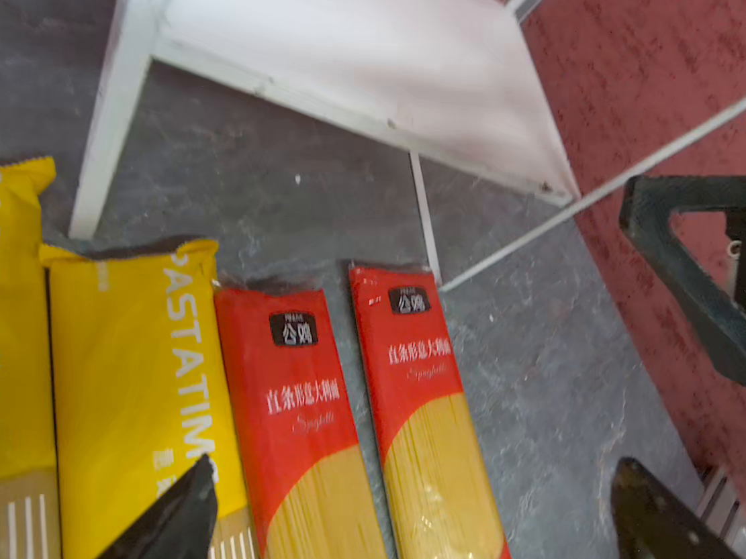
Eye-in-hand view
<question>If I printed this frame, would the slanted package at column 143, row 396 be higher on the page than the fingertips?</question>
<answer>Yes.</answer>
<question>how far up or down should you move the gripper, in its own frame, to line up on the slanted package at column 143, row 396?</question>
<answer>You'd move 0.090 m down.</answer>
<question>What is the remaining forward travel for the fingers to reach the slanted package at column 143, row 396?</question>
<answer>0.109 m or so.</answer>
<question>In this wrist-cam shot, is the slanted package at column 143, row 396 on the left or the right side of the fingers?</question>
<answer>Left, I think.</answer>
